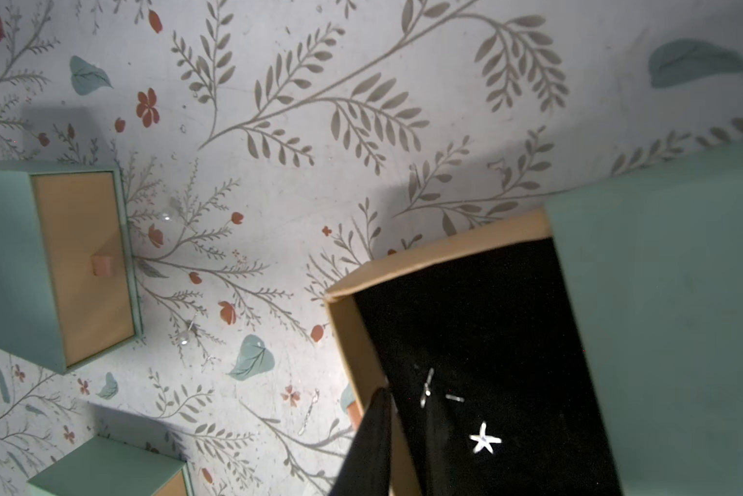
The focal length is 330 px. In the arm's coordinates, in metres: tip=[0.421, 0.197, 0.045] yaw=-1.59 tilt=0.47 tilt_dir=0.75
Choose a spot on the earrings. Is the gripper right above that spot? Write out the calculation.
Earrings: pixel (485, 439)
Where the gripper would land: (431, 373)
Error right in the picture ≈ 0.019 m
Error up in the picture ≈ -0.018 m
Picture right, in the arm's axes = (cos(yaw), sin(yaw)) = (cos(-1.59), sin(-1.59)) = (-0.019, -1.000)
Picture up, in the arm's axes = (-sin(yaw), cos(yaw)) = (1.000, -0.019)
Move = error right * picture right + error up * picture up = 0.019 * (-0.019, -1.000) + (-0.018) * (1.000, -0.019) = (-0.018, -0.019) m
Target = tip + move = (0.421, 0.197) + (-0.018, -0.019) = (0.403, 0.178) m
Length of the move = sqrt((-0.018)^2 + (-0.019)^2) = 0.026 m
Lined up (within 0.02 m)? 0.026 >= 0.02, so no
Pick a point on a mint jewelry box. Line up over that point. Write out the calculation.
Mint jewelry box: pixel (742, 313)
Where the gripper would land: (431, 373)
Error right in the picture ≈ 0.070 m
Error up in the picture ≈ 0.037 m
Picture right, in the arm's axes = (cos(yaw), sin(yaw)) = (cos(-1.59), sin(-1.59)) = (-0.019, -1.000)
Picture up, in the arm's axes = (-sin(yaw), cos(yaw)) = (1.000, -0.019)
Move = error right * picture right + error up * picture up = 0.070 * (-0.019, -1.000) + 0.037 * (1.000, -0.019) = (0.036, -0.071) m
Target = tip + move = (0.421, 0.197) + (0.036, -0.071) = (0.457, 0.126) m
Length of the move = sqrt(0.036^2 + (-0.071)^2) = 0.080 m
Lined up already (within 0.02 m)? 0.080 >= 0.02, so no
